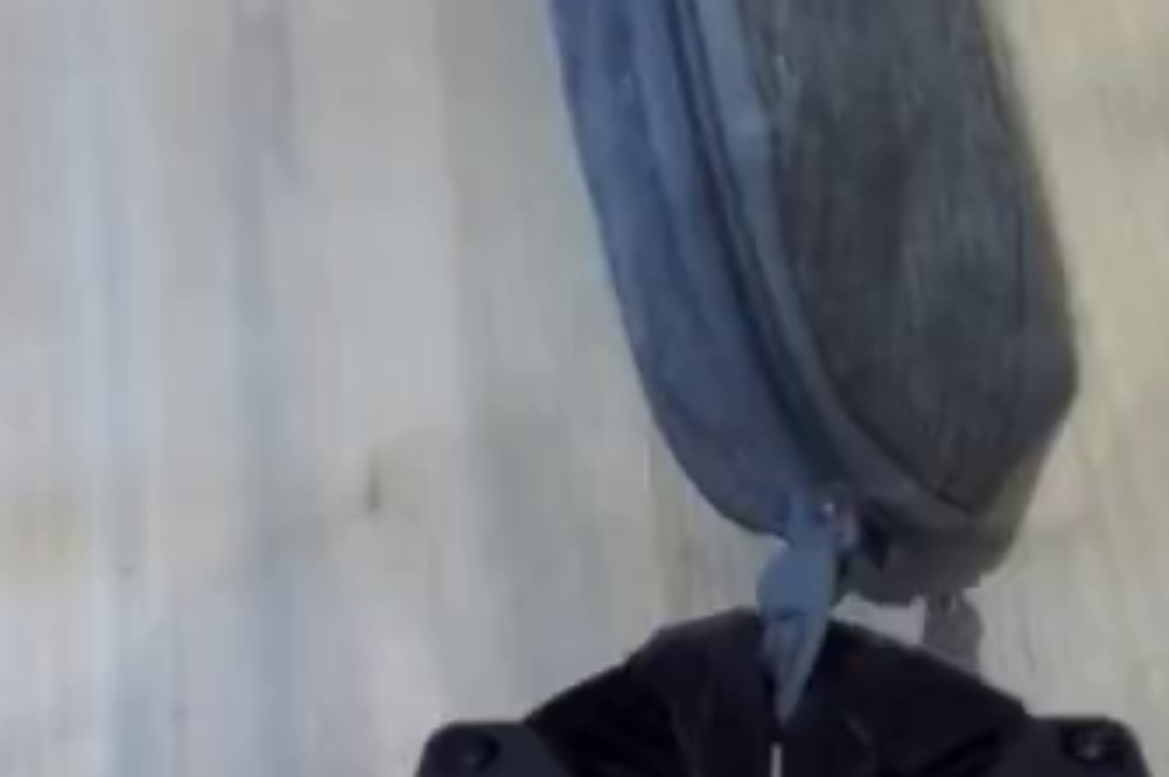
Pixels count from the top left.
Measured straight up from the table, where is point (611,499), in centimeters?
About 0.0 cm.
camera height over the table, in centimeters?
About 24.8 cm.
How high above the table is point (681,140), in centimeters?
About 8.6 cm.
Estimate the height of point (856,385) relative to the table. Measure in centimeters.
About 5.9 cm.
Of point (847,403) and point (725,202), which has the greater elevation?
Point (725,202).
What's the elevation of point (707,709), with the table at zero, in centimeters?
About 13.4 cm.
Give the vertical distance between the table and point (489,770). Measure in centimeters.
About 14.9 cm.
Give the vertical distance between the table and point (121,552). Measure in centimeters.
About 0.0 cm.
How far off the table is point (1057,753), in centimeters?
About 13.0 cm.
